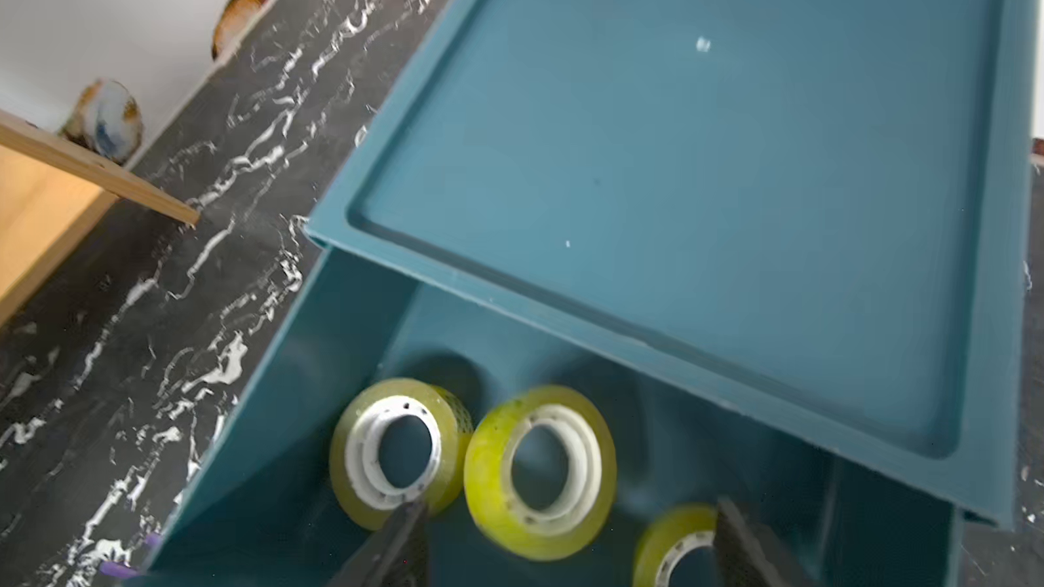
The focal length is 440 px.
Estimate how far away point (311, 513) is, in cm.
16.7
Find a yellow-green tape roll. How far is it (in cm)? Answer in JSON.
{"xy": [546, 534], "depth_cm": 13.6}
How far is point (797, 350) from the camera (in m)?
0.11
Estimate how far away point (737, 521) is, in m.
0.09
